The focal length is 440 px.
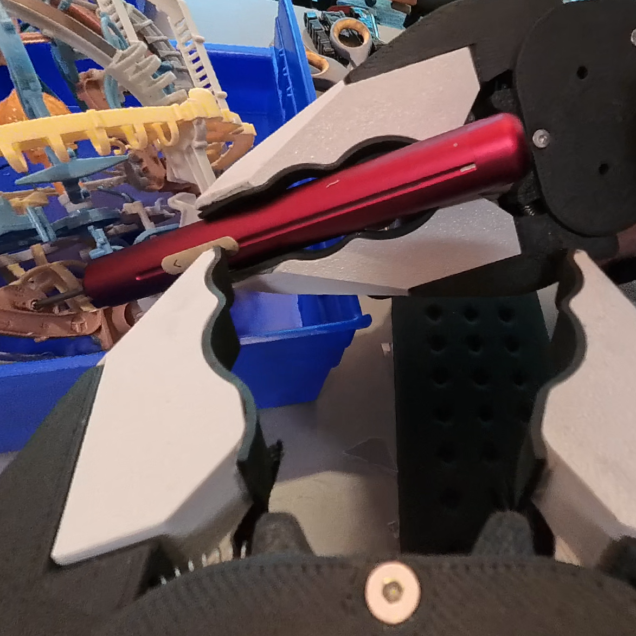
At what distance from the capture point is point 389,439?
0.25 meters

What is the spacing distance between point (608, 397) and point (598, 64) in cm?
10.8

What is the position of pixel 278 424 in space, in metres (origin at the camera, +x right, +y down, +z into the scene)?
(-0.016, 0.057, 0.250)

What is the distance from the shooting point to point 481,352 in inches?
9.89

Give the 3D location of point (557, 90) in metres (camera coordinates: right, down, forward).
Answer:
(0.075, -0.071, 0.119)

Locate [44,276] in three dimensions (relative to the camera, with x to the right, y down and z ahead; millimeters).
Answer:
(-109, -19, 205)

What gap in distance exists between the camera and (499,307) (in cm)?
26.7

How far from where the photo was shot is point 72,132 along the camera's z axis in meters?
0.15

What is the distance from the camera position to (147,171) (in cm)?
20.3

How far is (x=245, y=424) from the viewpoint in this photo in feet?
0.26

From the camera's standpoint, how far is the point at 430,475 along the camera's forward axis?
0.22 m

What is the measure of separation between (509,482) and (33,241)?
0.785ft

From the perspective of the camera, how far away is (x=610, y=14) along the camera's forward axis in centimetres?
11.2

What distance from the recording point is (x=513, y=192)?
0.439ft
